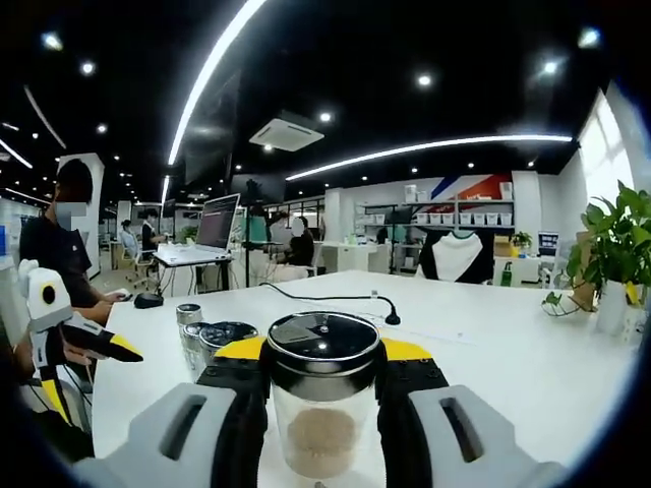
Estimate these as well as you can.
Report the depth value at the surface at (179,141). (in metres) A rough figure will do. Just the number.
Answer: 2.8
Report the depth value at the surface at (377,226). (in metres) A rough figure will do. Just the number.
Answer: 5.7
Report the depth value at the surface at (276,116). (in metres) A rough figure will do. Just the number.
Answer: 2.6
